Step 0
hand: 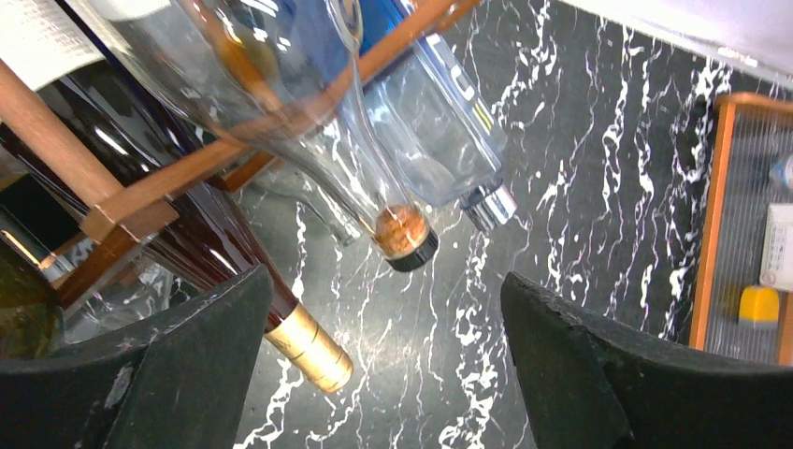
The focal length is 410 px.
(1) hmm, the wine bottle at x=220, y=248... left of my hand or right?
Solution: left
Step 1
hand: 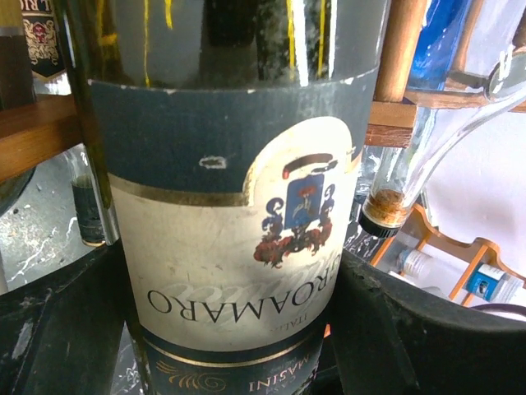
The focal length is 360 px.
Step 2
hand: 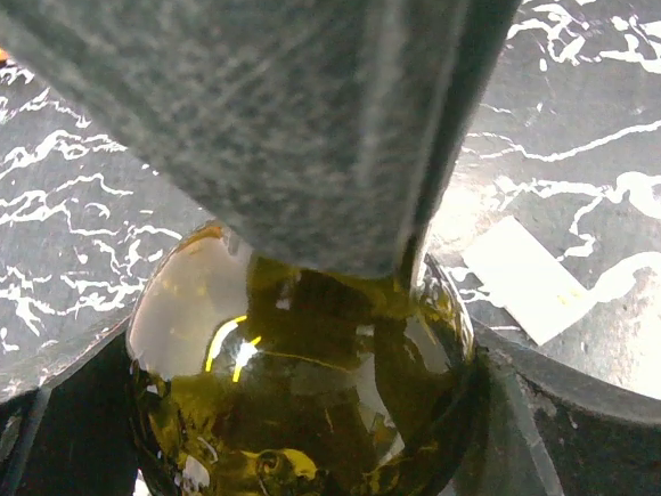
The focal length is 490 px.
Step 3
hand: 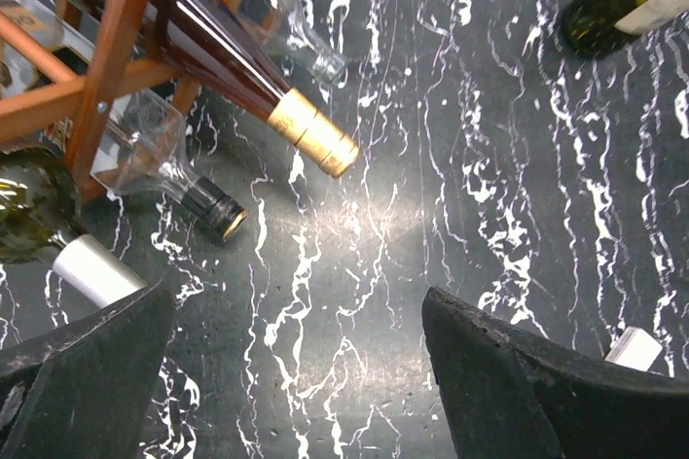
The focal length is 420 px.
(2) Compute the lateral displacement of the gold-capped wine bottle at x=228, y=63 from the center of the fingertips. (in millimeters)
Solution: 45 left
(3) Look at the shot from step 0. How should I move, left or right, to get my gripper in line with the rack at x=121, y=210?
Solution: left
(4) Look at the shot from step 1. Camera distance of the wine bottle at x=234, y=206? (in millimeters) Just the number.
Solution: 74
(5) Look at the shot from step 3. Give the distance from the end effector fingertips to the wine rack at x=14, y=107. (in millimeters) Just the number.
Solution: 173
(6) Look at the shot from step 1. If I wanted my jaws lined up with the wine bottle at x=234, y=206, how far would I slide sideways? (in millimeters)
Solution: 3 right
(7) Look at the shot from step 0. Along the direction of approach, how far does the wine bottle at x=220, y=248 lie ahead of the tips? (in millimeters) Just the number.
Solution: 52
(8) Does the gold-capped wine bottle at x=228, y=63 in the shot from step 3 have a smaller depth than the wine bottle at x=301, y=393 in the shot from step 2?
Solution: no
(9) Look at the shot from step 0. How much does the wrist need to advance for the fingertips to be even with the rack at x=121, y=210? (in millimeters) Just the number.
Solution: 9
